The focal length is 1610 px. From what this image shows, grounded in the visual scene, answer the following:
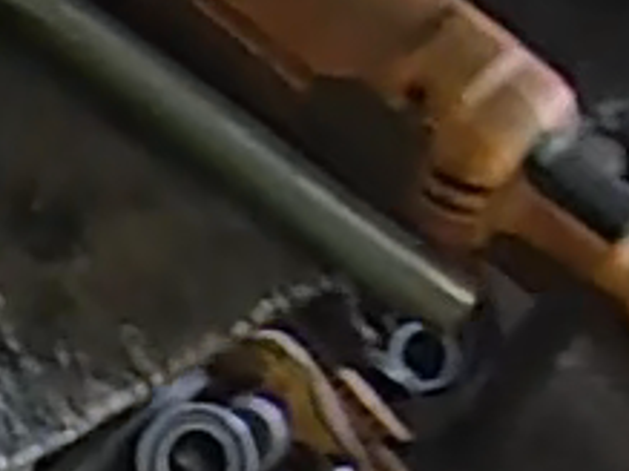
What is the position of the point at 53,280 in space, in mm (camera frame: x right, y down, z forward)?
(-80, 14, 489)

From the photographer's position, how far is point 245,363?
1215 millimetres

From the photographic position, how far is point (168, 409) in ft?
3.895

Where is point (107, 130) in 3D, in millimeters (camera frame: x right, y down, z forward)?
(-66, -34, 517)

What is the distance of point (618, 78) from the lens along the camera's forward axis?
589mm

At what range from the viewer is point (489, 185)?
1.560 feet

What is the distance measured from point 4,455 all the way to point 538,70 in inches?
7.56

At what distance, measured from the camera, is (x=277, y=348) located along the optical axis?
122.2 centimetres

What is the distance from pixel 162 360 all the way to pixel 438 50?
0.122m

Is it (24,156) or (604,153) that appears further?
(604,153)

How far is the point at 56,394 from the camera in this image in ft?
1.550

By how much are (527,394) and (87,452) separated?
1.351ft

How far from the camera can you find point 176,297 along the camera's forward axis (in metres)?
0.483

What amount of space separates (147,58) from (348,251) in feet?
0.294

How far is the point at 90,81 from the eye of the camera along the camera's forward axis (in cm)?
51.7

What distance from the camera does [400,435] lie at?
1310 millimetres

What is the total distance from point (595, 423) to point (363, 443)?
0.797 ft

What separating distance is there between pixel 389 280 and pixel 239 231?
5.0 cm

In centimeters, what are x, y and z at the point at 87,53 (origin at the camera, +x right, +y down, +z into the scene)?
(-7.3, -5.9, 51.6)
